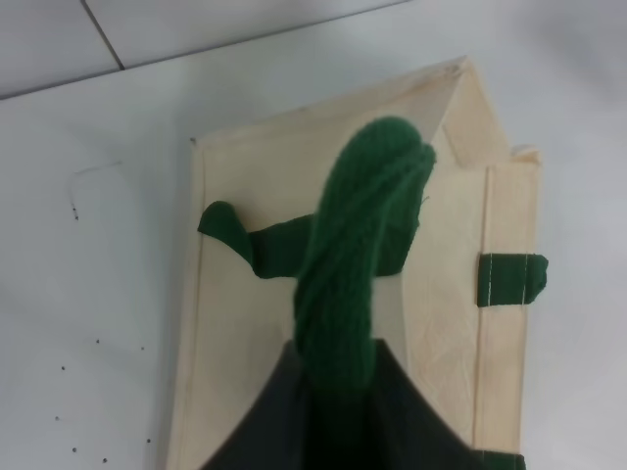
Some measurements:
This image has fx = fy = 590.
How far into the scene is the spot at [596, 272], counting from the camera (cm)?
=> 45.7 cm
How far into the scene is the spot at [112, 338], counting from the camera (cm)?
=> 46.0 cm
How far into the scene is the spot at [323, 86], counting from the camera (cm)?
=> 49.6 cm
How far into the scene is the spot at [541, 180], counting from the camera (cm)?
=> 47.3 cm
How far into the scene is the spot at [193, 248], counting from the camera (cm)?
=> 46.7 cm
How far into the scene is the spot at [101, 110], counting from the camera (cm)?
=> 49.8 cm
